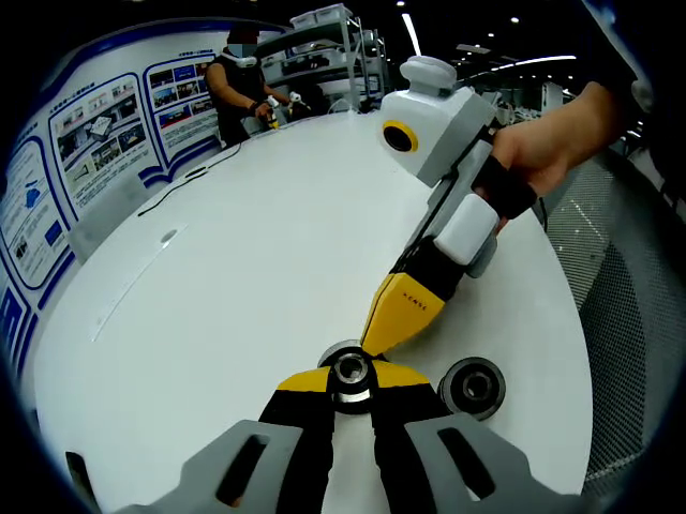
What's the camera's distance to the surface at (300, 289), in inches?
about 7.9 inches
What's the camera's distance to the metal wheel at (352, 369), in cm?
about 13.0 centimeters
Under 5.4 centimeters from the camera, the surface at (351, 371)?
no
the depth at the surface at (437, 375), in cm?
about 12.8 centimeters
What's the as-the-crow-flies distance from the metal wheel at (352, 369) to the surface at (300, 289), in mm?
about 93 millimeters
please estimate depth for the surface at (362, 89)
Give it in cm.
about 242.6 centimeters
